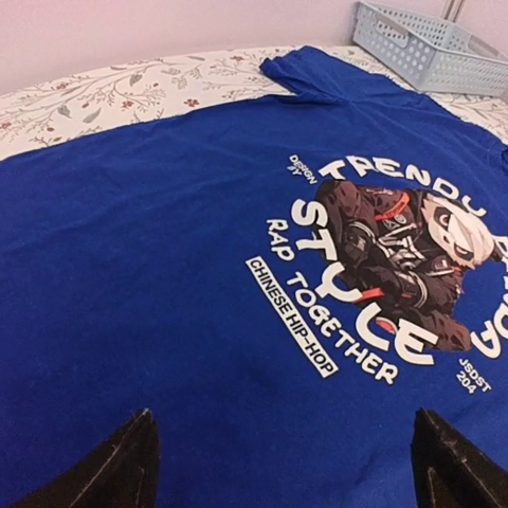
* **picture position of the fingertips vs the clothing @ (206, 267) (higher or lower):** lower
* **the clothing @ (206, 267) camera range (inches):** 9.2
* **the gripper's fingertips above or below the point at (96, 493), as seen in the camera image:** above
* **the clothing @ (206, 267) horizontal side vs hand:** left
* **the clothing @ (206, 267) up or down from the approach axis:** down
